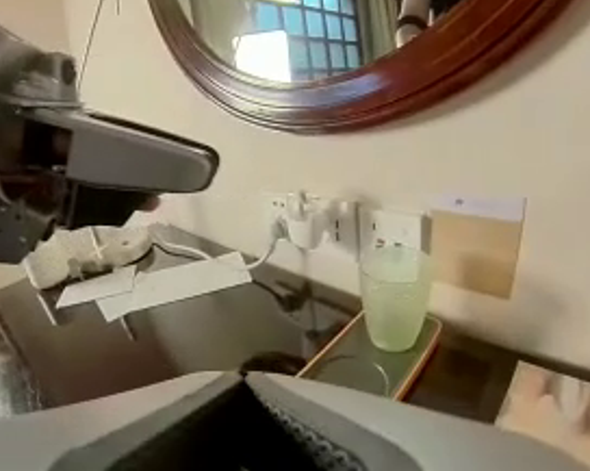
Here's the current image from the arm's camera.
1. Camera-to-point (98, 317) range (mm)? Roughly is fine. Just the number.
482
2. How far does point (300, 194) lie from the point of view of this shot (mm)? Roughly is fine. Just the number.
433
3. how far away is point (380, 16) from the camera in this shot
Give it in mm. Roughly is fine. Just the number.
315
4. From the camera, how far is point (81, 354) (mm)? Roughly is fine. Just the number.
404
